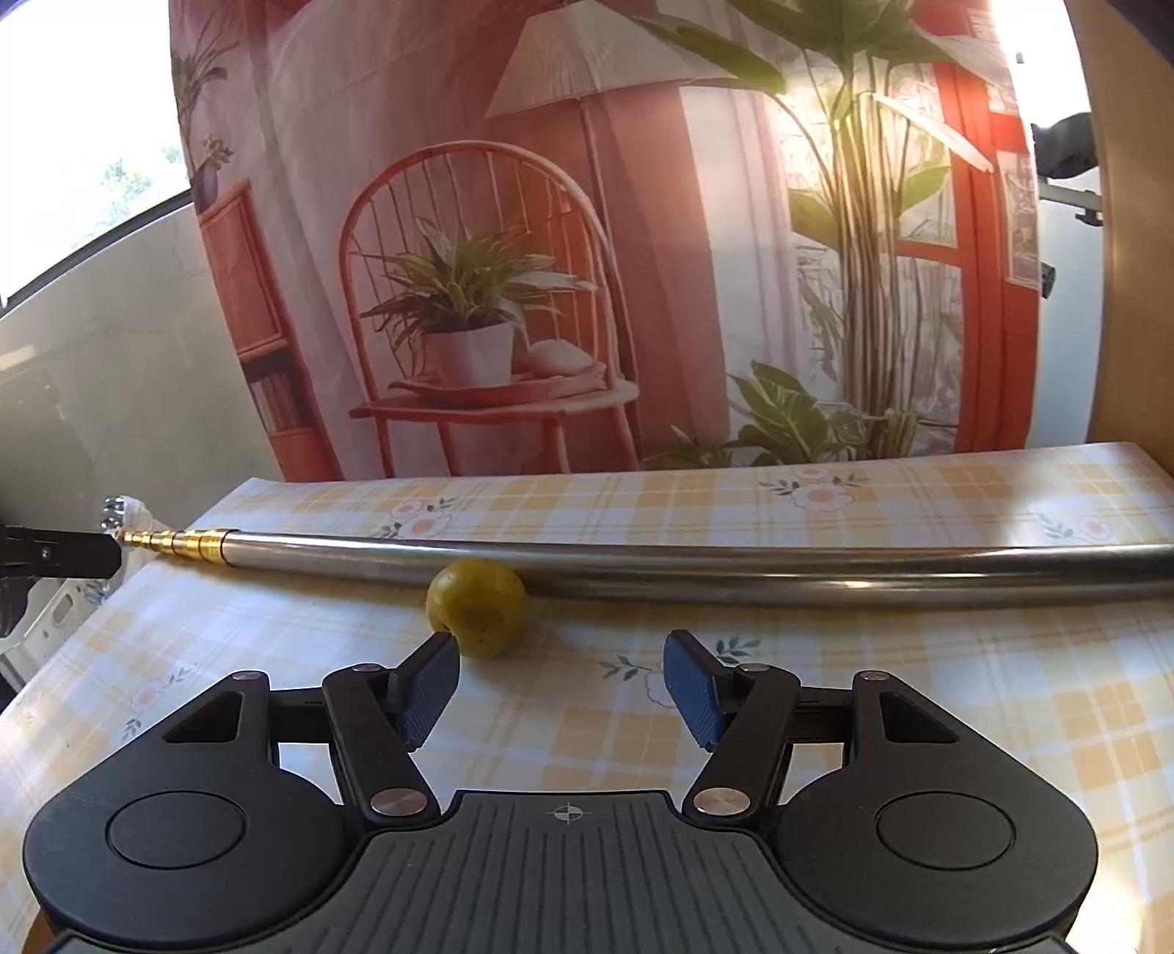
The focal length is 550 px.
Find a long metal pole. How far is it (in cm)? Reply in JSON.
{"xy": [845, 577], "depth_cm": 21.8}
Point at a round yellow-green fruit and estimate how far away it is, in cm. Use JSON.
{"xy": [475, 597], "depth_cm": 23.8}
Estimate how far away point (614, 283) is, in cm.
59.6
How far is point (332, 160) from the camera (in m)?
0.602
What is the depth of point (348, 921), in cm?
3.8
